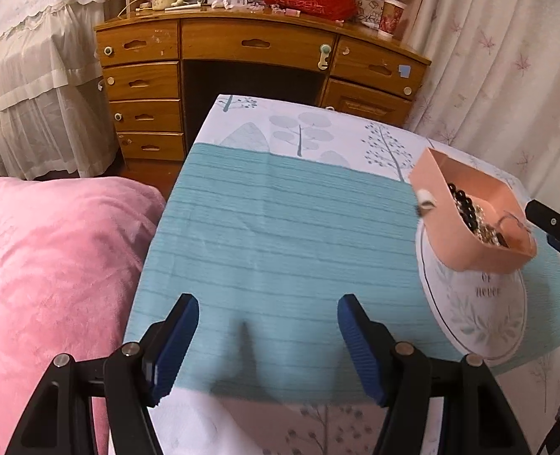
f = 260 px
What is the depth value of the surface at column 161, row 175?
111.1 cm.
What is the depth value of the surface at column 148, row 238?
38.5 cm.
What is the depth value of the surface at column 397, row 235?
25.2 cm.
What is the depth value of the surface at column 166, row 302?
17.7 cm.
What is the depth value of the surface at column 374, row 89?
81.7 cm.
